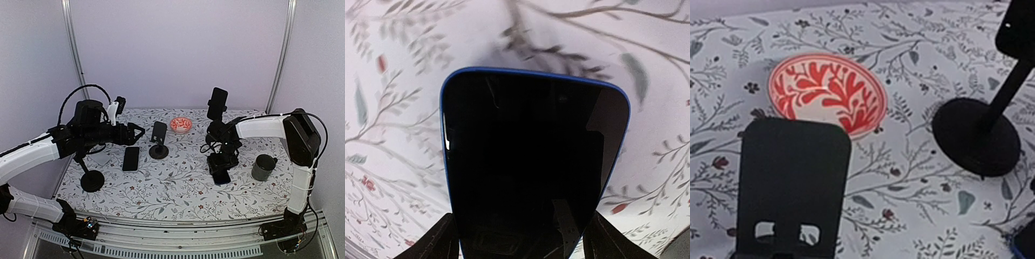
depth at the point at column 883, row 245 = 39.3 cm
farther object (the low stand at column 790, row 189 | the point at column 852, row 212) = The point at column 852, row 212
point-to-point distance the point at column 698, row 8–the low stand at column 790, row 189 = 37.1 cm
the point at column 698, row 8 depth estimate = 54.6 cm
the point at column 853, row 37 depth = 59.4 cm
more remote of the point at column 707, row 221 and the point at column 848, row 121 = The point at column 848, row 121
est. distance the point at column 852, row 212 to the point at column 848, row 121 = 9.9 cm
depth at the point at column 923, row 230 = 41.4 cm
